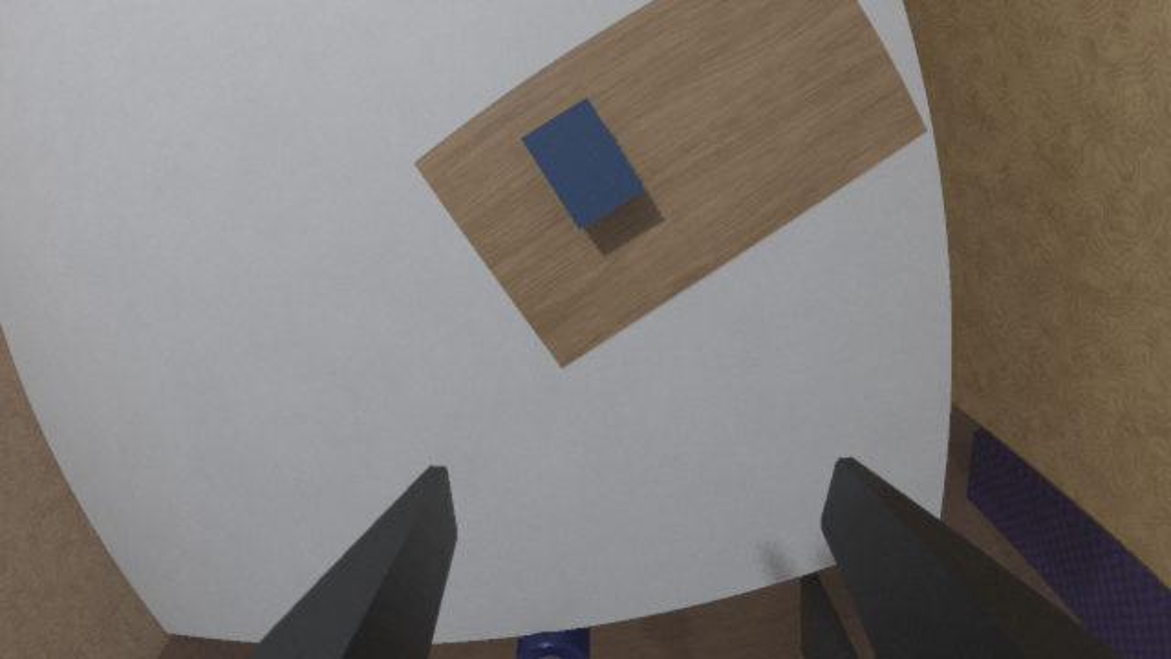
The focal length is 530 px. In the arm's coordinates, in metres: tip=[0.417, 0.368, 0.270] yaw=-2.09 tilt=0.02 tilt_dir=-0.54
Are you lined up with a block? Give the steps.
Block: at (582, 163)
Spot straight below the gripper: (600, 238)
Offset right in the picture ≈ -0.014 m
Offset up in the picture ≈ 0.058 m
Picture right, in the arm's axes = (cos(yaw), sin(yaw)) = (cos(-2.09), sin(-2.09)) = (-0.496, -0.868)
Picture up, in the arm's axes = (-sin(yaw), cos(yaw)) = (0.868, -0.496)
Move = offset right × picture right + offset up × picture up = -0.014 × (-0.496, -0.868) + 0.058 × (0.868, -0.496) = (0.057, -0.017) m
Target = tip + move = (0.417, 0.368) + (0.057, -0.017) = (0.474, 0.351) m
Length of the move = √(0.057² + (-0.017)²) = 0.059 m
Lined up (within 0.02 m)? 0.059 ≥ 0.02, so no
